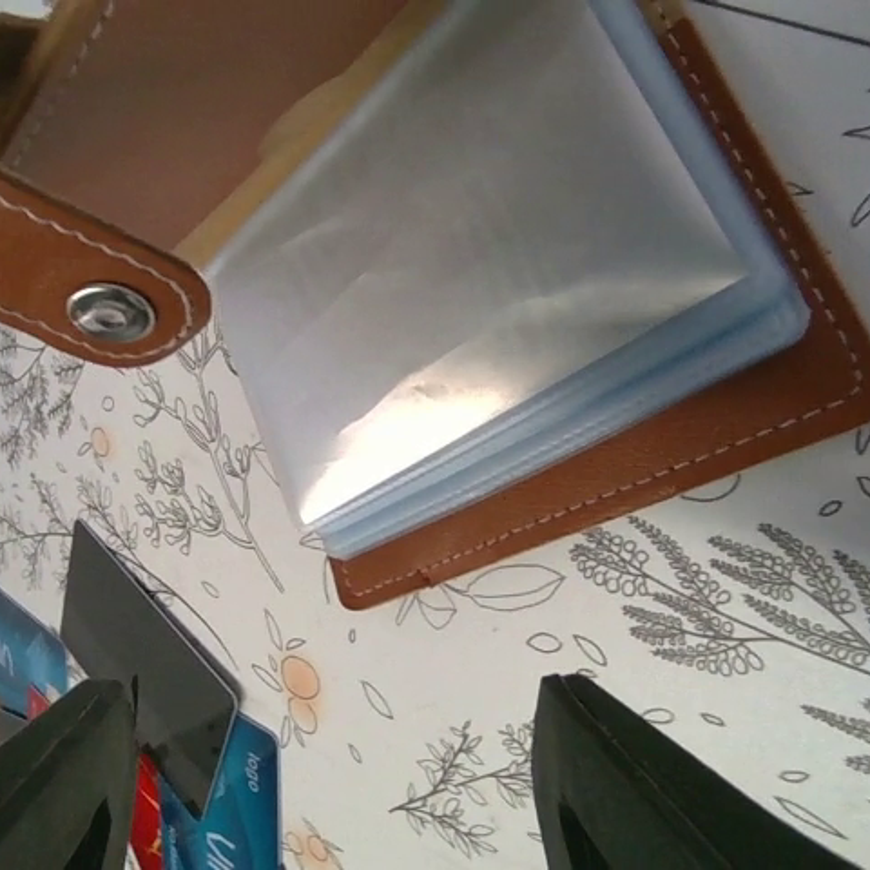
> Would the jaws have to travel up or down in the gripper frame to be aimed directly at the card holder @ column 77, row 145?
up
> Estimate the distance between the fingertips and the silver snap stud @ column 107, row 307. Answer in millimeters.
56 millimeters
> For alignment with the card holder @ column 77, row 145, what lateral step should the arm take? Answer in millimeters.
left: 38 millimeters
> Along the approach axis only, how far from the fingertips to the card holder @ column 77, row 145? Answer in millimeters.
44 millimeters
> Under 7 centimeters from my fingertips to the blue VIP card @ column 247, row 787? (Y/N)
N
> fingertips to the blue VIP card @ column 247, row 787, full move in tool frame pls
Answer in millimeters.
left: 26 millimeters, down: 103 millimeters and forward: 77 millimeters
